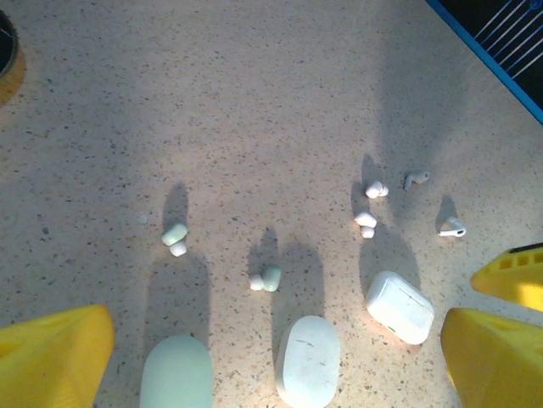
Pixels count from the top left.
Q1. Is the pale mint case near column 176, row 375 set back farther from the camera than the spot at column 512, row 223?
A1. no

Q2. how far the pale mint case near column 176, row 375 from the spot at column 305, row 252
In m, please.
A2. 0.141 metres

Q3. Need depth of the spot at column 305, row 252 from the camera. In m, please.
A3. 0.286 metres

